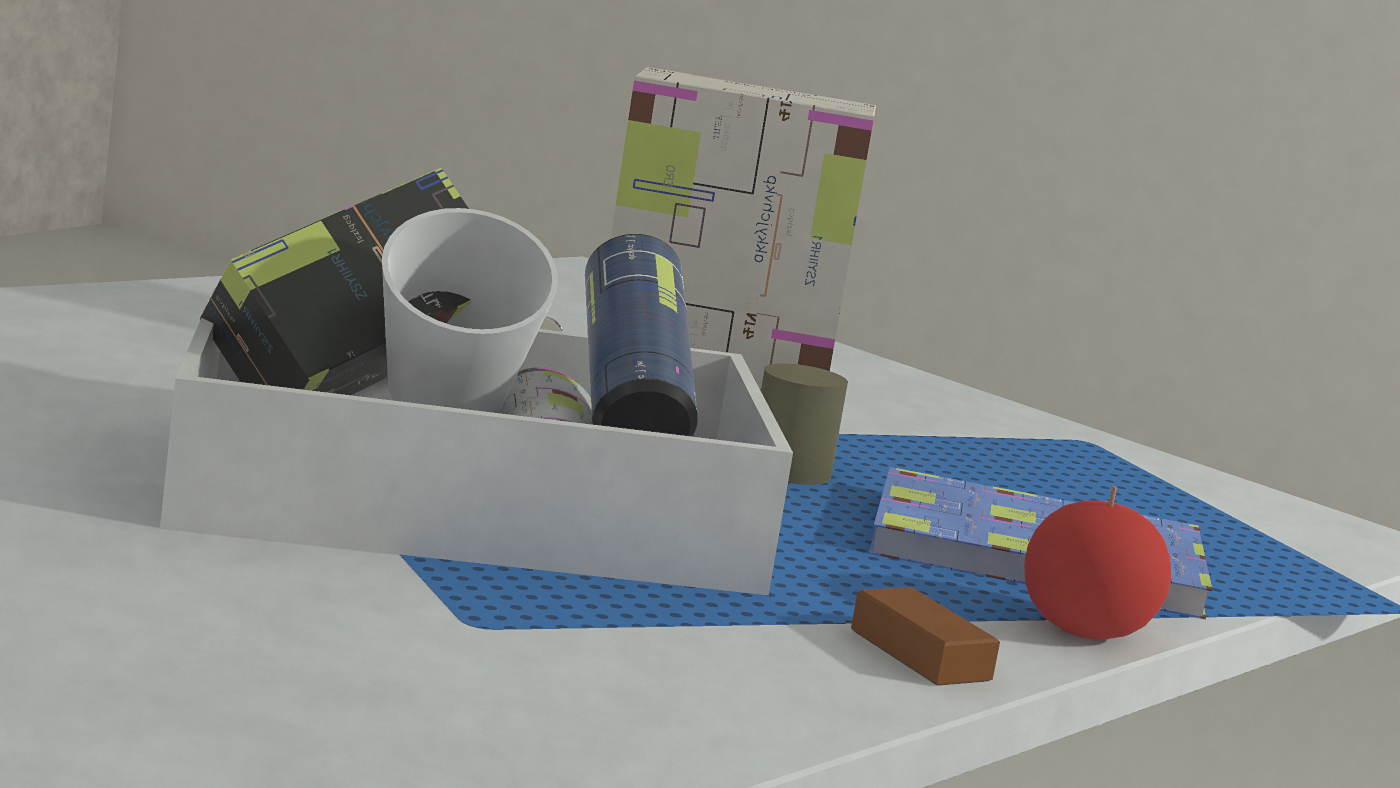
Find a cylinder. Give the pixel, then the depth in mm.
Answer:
(806, 416), 1350 mm

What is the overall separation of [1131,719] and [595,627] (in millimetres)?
2446

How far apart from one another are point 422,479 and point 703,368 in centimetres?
25.0

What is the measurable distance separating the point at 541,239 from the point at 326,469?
12.989 ft

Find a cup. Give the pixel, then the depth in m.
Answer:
[496, 293], 1.204 m

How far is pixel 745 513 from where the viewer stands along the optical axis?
3.750ft

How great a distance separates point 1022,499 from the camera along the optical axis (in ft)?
4.398

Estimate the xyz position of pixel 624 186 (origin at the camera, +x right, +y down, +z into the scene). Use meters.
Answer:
(-0.046, -0.126, 1.400)

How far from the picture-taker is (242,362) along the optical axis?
47.26 inches

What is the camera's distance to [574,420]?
3.831ft

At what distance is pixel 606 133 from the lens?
494.0 cm

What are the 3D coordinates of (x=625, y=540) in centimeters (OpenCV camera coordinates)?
(-3.7, 7.2, 114.0)

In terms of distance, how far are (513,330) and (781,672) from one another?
0.714ft

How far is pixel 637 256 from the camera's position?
122.4 cm

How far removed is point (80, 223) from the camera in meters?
5.530

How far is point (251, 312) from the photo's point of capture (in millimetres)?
1169

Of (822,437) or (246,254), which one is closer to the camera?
(246,254)

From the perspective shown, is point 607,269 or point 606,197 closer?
point 607,269

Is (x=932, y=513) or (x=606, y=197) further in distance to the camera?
(x=606, y=197)
